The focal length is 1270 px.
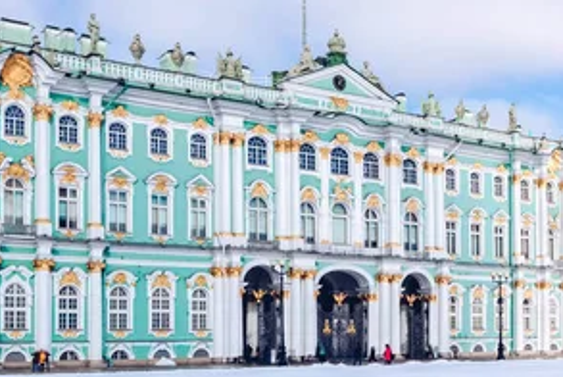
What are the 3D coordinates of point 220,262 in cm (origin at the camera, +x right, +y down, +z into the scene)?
(-334, 404, 7000)

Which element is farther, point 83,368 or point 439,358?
point 439,358

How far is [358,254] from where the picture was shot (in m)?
75.7

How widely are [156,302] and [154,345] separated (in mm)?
2236

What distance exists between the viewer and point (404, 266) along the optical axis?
78183 millimetres

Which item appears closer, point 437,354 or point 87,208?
point 87,208

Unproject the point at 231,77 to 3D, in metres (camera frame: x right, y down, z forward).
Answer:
(-2.80, -6.22, 71.66)

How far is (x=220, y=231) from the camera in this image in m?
70.2

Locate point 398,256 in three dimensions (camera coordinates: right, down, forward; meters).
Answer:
(7.16, 4.18, 77.45)

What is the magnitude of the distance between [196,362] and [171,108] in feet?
44.8

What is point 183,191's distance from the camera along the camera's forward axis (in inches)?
2733

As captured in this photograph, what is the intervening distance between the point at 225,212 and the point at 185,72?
26.3 feet

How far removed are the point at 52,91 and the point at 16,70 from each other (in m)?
2.40

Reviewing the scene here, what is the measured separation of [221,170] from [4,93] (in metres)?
13.3

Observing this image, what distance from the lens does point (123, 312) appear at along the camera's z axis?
66900mm

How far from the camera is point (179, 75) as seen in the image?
69.7 meters

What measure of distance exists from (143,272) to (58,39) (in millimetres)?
12870

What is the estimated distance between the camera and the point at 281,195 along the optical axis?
2849 inches

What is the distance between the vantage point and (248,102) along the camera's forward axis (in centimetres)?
7143

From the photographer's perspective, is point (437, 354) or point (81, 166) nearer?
point (81, 166)

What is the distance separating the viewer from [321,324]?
7659 cm
